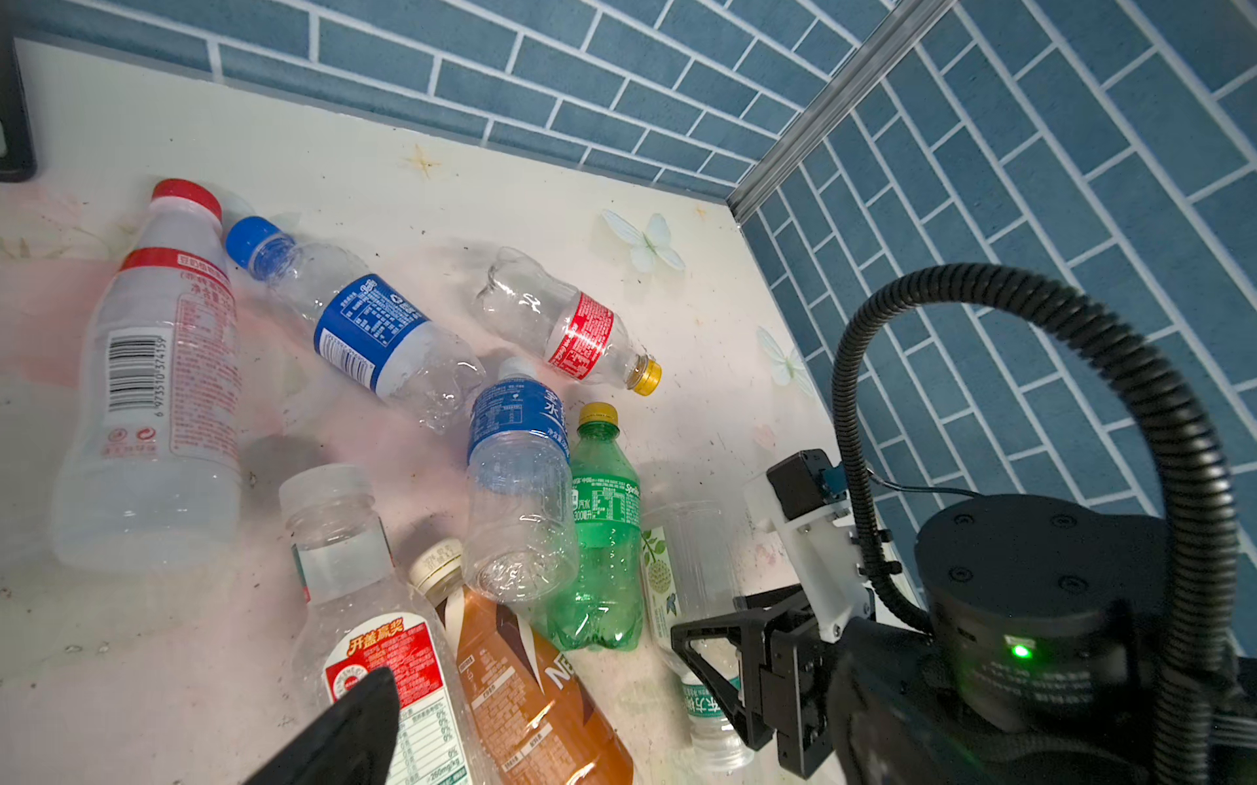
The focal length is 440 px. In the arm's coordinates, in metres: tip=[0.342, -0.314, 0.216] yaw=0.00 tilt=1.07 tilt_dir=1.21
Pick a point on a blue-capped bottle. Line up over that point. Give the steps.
Blue-capped bottle: at (373, 333)
Going straight down, the gripper lands at: (438, 687)
Error right in the picture ≈ -0.064 m
Error up in the picture ≈ 0.166 m
Picture right, in the arm's axes = (cos(yaw), sin(yaw)) = (cos(0.00), sin(0.00)) = (1.000, 0.000)
Picture up, in the arm's axes = (-sin(yaw), cos(yaw)) = (0.000, 1.000)
Move = error right * picture right + error up * picture up = -0.064 * (1.000, 0.000) + 0.166 * (0.000, 1.000) = (-0.064, 0.166) m
Target = tip + move = (0.342, -0.314) + (-0.064, 0.166) = (0.278, -0.148) m
Length of the move = sqrt((-0.064)^2 + 0.166^2) = 0.178 m
Lined up already (within 0.02 m)? 0.178 >= 0.02, so no
